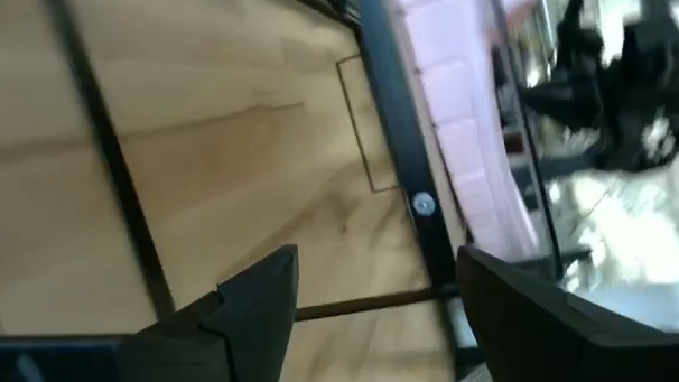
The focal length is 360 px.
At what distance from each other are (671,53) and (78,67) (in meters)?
0.452

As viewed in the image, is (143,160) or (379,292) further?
(379,292)

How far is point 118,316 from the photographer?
0.172m

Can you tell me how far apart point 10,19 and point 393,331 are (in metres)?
0.482

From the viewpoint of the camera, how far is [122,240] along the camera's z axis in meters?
0.184

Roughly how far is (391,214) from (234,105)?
0.388 m

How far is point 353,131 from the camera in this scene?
552 millimetres

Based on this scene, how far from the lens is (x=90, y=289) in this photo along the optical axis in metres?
0.164

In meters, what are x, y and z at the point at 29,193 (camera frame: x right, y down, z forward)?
(-0.130, 0.001, 0.153)

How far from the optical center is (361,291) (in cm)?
43.2

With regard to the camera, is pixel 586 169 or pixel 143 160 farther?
pixel 586 169

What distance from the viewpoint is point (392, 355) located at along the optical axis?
473mm

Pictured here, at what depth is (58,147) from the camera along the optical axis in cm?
16.8

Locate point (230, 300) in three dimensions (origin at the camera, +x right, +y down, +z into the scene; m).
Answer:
(-0.021, 0.021, 0.069)

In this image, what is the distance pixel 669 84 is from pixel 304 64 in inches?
14.47

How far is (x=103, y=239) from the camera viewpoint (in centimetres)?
17.6

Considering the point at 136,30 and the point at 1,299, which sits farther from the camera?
the point at 136,30
